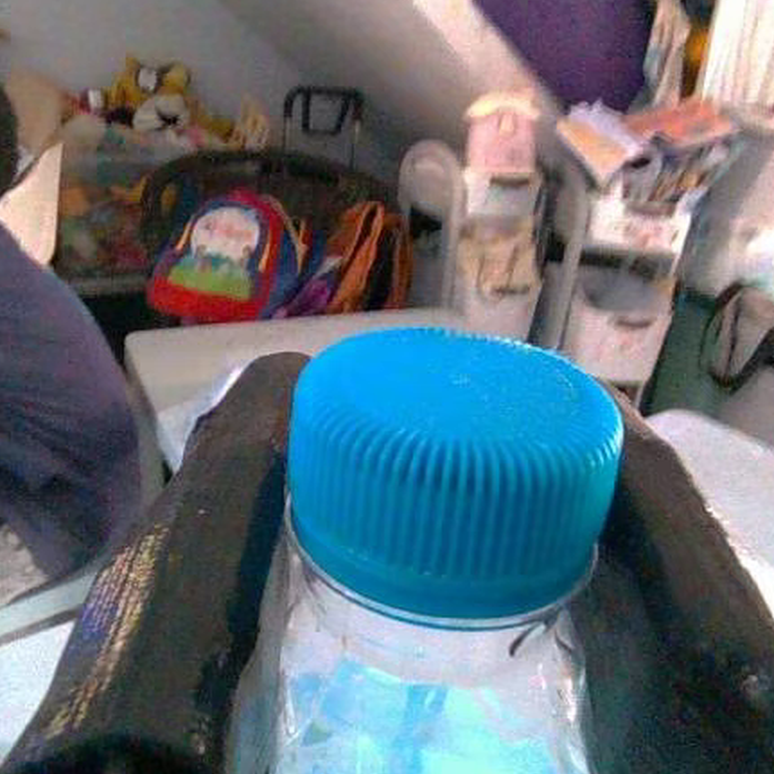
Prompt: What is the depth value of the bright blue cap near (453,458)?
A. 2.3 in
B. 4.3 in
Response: A

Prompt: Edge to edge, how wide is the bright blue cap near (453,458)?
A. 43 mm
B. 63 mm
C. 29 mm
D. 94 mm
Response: C

